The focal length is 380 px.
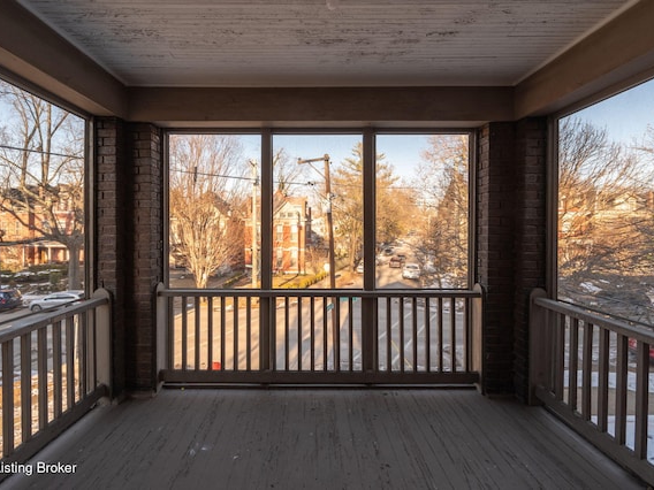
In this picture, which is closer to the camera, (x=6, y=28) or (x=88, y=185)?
(x=6, y=28)

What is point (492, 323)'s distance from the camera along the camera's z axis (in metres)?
3.18

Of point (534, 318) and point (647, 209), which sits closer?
point (647, 209)

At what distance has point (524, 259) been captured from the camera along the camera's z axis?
3019mm

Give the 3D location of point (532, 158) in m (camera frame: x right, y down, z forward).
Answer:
(1.57, -0.67, 3.00)

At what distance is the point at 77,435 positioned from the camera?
2.45 m

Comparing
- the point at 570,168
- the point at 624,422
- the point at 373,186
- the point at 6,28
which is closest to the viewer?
the point at 6,28

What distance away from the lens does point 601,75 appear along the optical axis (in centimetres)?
224

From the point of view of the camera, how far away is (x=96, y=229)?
2.91 metres

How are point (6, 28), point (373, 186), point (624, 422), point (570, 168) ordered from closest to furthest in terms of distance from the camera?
point (6, 28) → point (624, 422) → point (570, 168) → point (373, 186)

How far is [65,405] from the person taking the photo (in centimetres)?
257

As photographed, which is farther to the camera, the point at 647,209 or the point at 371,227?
the point at 371,227

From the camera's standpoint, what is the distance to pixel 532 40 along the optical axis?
2.38m

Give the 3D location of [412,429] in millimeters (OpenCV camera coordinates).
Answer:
(573, 1240, 2595)

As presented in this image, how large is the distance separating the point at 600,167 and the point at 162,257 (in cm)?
333

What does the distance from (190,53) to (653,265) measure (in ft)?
9.96

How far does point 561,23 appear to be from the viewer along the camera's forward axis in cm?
219

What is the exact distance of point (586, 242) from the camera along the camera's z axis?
267cm

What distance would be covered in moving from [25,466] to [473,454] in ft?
8.42

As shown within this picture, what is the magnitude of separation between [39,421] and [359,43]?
303 centimetres

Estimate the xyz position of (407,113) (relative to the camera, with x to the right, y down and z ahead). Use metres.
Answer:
(0.63, -1.04, 3.05)

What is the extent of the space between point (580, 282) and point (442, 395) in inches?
52.7

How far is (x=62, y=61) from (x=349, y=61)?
5.83 feet
